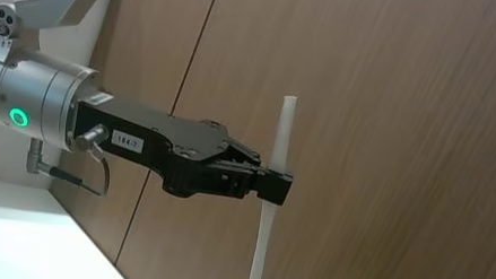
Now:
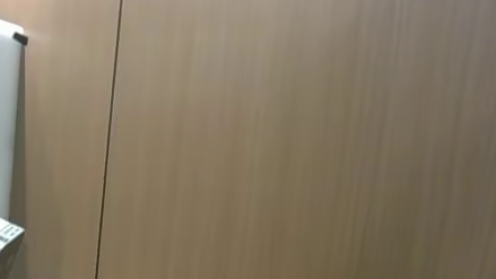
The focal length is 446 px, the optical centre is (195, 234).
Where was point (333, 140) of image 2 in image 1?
[460, 37]
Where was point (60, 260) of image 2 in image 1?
hidden
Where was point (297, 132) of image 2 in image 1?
[422, 23]
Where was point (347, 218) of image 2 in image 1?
[445, 121]
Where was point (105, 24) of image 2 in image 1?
out of view
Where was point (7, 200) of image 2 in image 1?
[89, 50]
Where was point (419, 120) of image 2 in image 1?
out of view
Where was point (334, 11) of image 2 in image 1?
out of view
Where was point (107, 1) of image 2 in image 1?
out of view
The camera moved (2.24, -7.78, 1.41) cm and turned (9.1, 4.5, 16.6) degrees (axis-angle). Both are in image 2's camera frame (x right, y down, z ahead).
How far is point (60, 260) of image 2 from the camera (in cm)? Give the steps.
Match in image 1: hidden, so can't triangulate
Estimated depth ≈ 80.5 cm
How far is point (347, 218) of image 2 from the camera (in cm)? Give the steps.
Match in image 1: (445, 121)
Lens distortion: small
Without the rotation = (445, 121) rotated by (-9.1, -4.5, -16.6) degrees = (364, 139)
Disparity in y = 139 - 218 = -79 px
Pixels from centre = 139 - 234 = -95 px
Depth = (focal length * move down - pixels from centre * move ahead) / disparity = (446 * (-7.78) - (-95) * 1.41) / (-79) = (-3469.88 - (-133.95)) / (-79) = -3335.93 / (-79) = 42.2 cm
